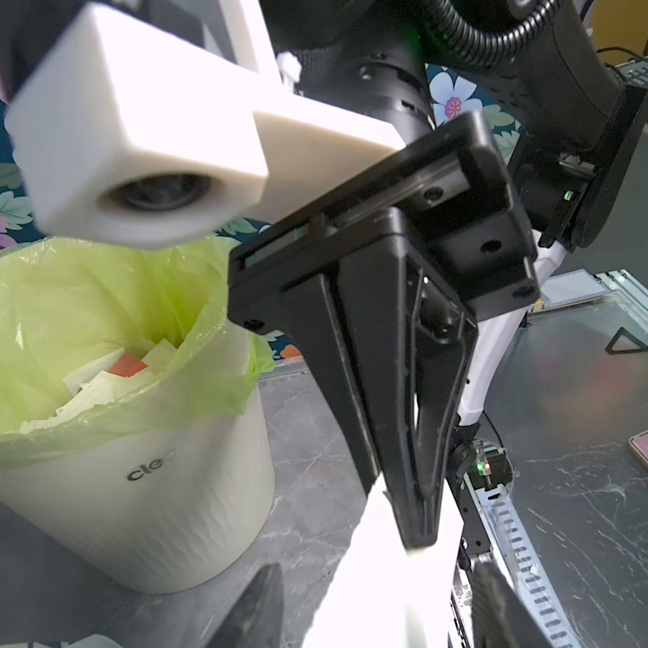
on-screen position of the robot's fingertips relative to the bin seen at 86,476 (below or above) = below
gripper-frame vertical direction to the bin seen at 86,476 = down
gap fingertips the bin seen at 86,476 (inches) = 11.6
